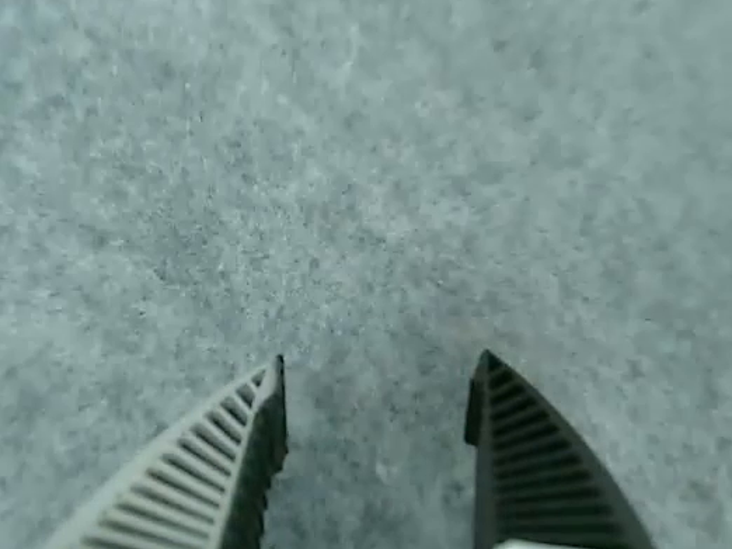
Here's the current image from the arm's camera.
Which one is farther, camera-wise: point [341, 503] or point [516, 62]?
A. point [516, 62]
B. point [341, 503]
A
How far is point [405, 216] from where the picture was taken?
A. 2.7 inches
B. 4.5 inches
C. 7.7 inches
C
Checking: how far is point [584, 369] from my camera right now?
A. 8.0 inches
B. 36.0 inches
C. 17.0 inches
A
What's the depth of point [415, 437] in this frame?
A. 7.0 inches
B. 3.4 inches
A
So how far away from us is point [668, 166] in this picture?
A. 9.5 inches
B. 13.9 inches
A
